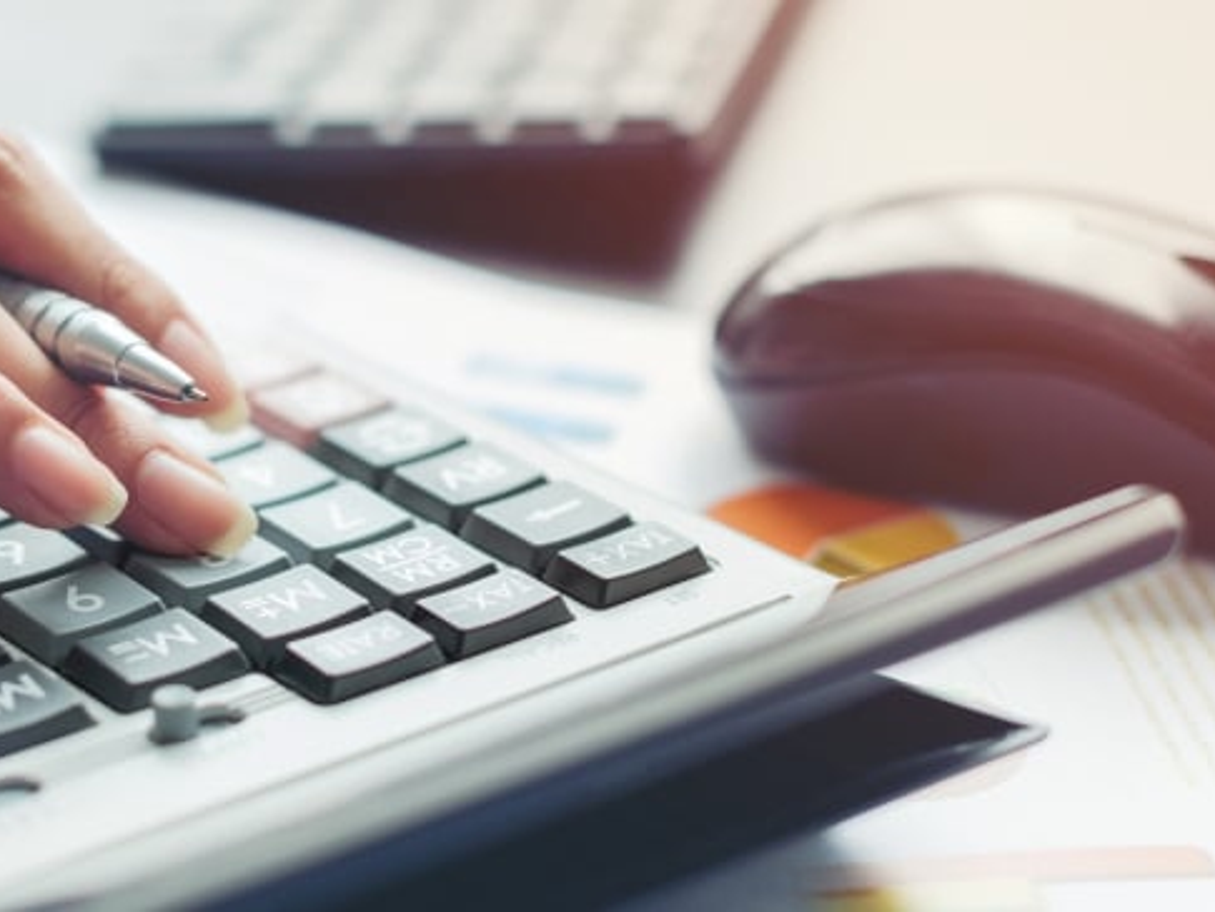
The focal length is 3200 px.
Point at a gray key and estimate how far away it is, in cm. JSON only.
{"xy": [154, 660], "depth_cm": 36.3}
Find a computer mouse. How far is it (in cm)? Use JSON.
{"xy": [1080, 369], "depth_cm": 43.7}
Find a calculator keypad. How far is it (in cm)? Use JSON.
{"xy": [101, 602], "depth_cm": 37.6}
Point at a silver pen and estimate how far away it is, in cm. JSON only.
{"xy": [76, 331], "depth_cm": 41.9}
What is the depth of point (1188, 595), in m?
0.43
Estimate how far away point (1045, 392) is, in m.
0.44
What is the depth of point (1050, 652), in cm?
41.9
